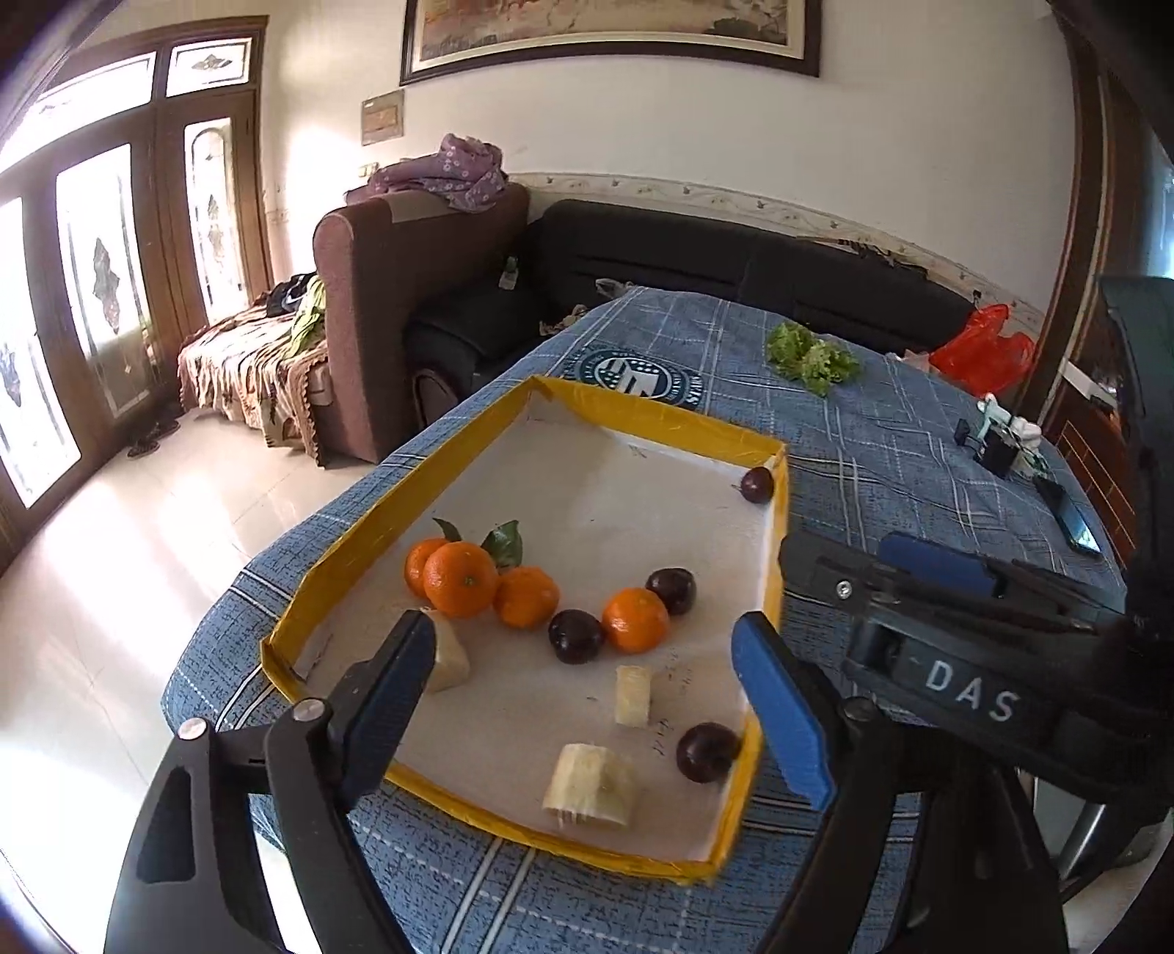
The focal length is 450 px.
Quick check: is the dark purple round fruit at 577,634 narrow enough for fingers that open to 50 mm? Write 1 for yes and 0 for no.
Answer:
1
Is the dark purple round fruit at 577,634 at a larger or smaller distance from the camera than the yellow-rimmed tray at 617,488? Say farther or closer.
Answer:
Closer.
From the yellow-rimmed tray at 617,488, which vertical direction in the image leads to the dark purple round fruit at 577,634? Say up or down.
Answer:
Down.
